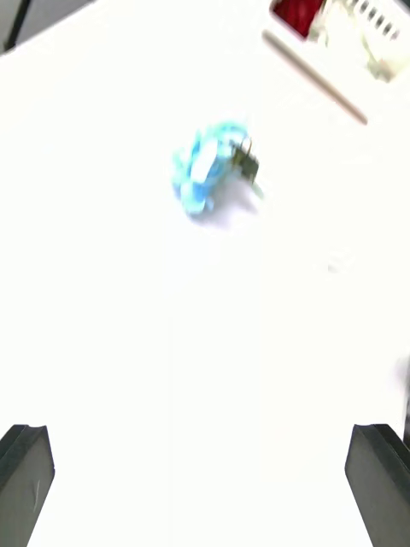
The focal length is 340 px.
foreground pick, the spot at pixel (x=314, y=497) vs the spot at pixel (x=154, y=84)	the spot at pixel (x=314, y=497)
camera-to-spot at pixel (x=239, y=332) distance	42.2cm
the spot at pixel (x=370, y=353) observed depth	50.3cm
more distant: the spot at pixel (x=304, y=261) or the spot at pixel (x=355, y=101)	the spot at pixel (x=355, y=101)
the spot at pixel (x=54, y=441) range from camera	30.3cm
measured distance the spot at pixel (x=239, y=332) to the spot at pixel (x=314, y=497)	20.9cm
